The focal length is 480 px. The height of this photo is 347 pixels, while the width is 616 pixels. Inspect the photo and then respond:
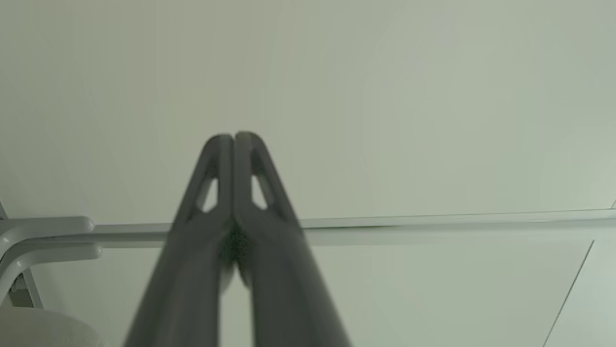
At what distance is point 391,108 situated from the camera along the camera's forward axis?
79.5 cm

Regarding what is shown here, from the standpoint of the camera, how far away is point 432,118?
81.8 cm

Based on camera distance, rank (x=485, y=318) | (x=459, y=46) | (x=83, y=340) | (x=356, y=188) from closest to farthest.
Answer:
1. (x=83, y=340)
2. (x=459, y=46)
3. (x=356, y=188)
4. (x=485, y=318)

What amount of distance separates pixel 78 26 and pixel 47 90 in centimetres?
12.9

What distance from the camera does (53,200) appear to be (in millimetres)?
853

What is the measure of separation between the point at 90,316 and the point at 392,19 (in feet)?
3.079

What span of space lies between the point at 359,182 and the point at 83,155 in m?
0.497

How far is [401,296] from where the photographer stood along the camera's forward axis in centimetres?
111.3

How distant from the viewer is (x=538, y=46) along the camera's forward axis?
74.7cm

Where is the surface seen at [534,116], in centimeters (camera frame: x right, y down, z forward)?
(37.6, -9.7, 83.9)

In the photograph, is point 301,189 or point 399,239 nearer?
point 301,189

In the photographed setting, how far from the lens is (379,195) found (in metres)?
0.928

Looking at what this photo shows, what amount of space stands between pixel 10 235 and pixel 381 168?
0.713m

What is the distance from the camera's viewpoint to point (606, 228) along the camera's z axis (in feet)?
3.336

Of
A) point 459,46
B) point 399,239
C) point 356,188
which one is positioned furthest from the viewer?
point 399,239

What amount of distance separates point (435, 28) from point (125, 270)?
2.541 feet

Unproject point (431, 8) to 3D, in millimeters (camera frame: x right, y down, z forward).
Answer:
(178, -237, 685)

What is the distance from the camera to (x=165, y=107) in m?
0.742

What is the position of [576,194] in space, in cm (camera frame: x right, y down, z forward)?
(50.7, 3.5, 97.9)

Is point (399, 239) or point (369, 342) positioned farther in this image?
point (369, 342)

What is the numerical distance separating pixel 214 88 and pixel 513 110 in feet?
1.617

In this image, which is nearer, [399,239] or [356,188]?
[356,188]

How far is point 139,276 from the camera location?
1.023 meters
